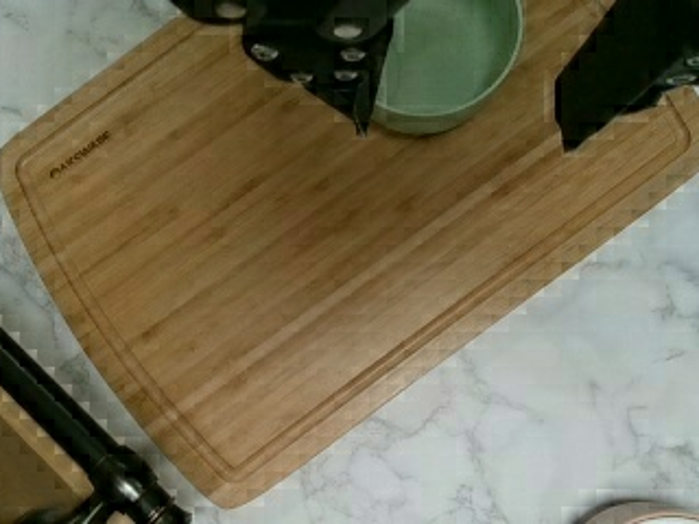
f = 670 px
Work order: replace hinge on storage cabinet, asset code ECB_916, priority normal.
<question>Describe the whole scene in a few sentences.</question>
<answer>A wooden cutting board lies at an angle on a white, grey-veined marble-look surface, with a green bowl near its top edge. Black gripper fingers reach in from the top of the view. A black metal bar-like object is at the lower left, and part of a round object shows at the lower right corner.</answer>
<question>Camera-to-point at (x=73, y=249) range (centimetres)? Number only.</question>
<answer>44.3</answer>
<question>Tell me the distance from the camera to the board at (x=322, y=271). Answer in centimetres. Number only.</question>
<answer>43.7</answer>
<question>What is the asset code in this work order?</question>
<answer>ECB_916</answer>
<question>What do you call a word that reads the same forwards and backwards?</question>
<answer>A palindrome</answer>
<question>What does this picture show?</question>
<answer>It shows a close view from above of a wooden cutting board and a green bowl on a marble-look surface, with black gripper fingers at the top.</answer>
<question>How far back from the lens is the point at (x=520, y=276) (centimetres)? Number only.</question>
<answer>43.9</answer>
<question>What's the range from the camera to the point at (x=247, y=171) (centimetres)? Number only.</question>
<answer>44.7</answer>
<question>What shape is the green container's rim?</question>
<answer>Its rim is round.</answer>
